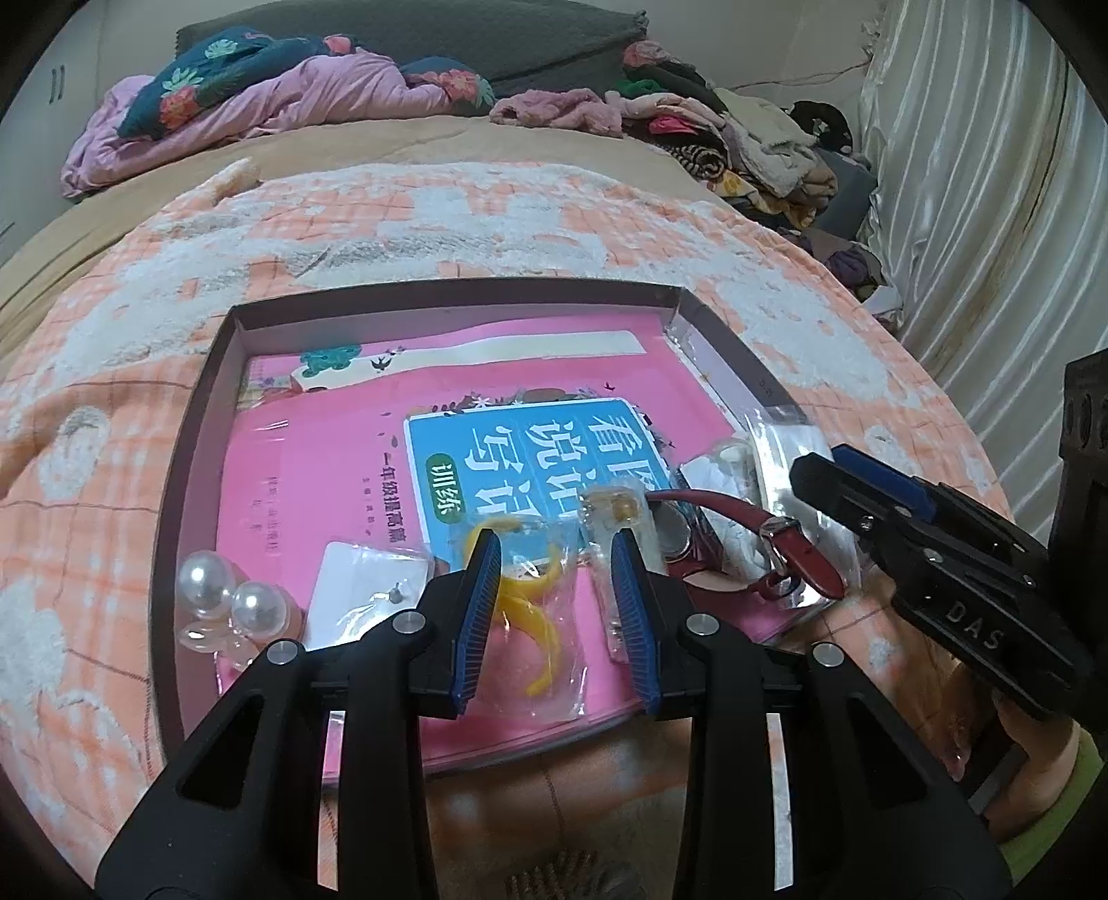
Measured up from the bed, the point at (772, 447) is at 4.1 cm.
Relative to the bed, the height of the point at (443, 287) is 2.7 cm.
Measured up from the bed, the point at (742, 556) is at 2.6 cm.
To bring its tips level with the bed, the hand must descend 3.3 cm.
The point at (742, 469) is 2.7 cm above the bed.
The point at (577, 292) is 2.3 cm above the bed.
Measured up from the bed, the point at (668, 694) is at 8.3 cm.
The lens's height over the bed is 15.1 cm.
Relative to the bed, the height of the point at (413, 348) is 0.0 cm.
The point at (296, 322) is 1.8 cm above the bed.
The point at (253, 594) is 2.9 cm above the bed.
